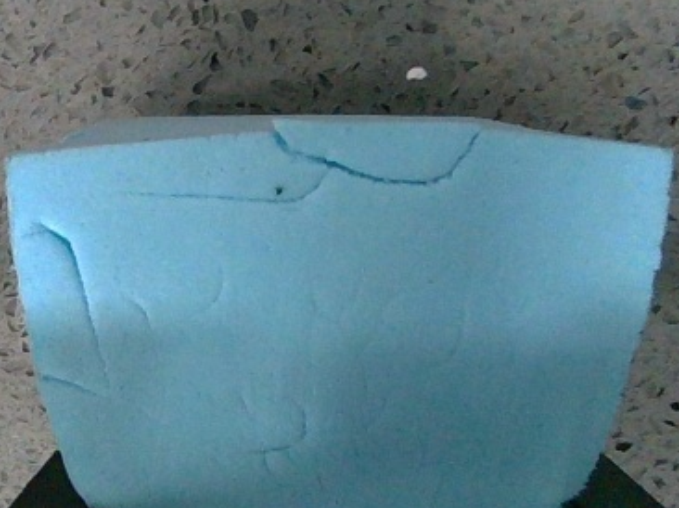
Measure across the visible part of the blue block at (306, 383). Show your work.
Physical span ≈ 5.6 cm
Edge pixels: (39, 383), (624, 383)
Span in the image = 624 - 39 = 585 px
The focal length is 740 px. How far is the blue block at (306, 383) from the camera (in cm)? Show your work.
Distance from the camera = focal length · physical span / span in the image = 740 · 5.6 / 585 = 7.1 cm
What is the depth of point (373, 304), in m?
0.068
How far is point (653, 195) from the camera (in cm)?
6.7
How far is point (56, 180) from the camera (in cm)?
7.1
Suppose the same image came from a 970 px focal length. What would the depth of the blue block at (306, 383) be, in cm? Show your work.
Distance from the camera = focal length · physical span / span in the image = 970 · 5.6 / 585 = 9.3 cm
